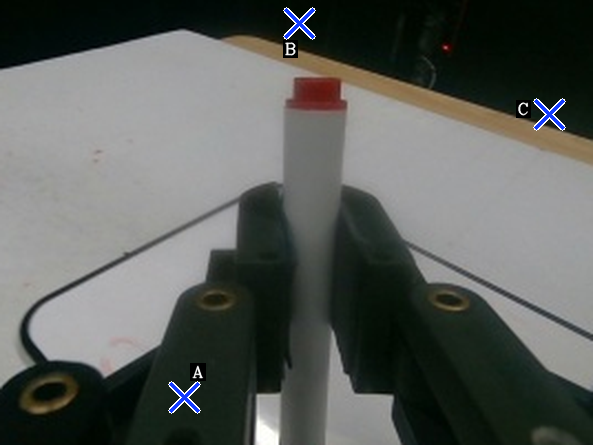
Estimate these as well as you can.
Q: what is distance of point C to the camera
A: approximately 157.2 cm
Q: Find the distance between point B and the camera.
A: approximately 139.1 cm
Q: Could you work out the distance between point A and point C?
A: approximately 176.1 cm
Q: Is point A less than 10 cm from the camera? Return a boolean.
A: true
